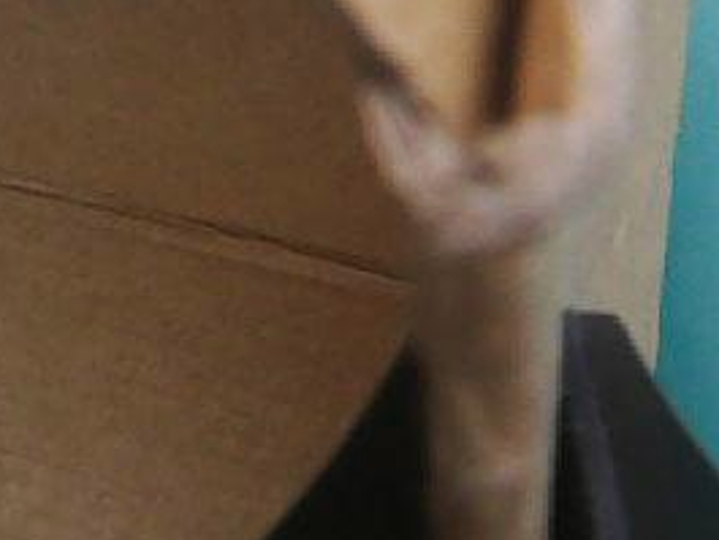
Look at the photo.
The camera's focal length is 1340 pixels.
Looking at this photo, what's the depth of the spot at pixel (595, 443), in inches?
3.8 in
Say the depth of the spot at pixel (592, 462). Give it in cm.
9.4 cm
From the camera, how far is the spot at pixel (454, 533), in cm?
8.6 cm
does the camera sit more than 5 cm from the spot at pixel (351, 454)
yes
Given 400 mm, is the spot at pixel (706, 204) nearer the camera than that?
yes
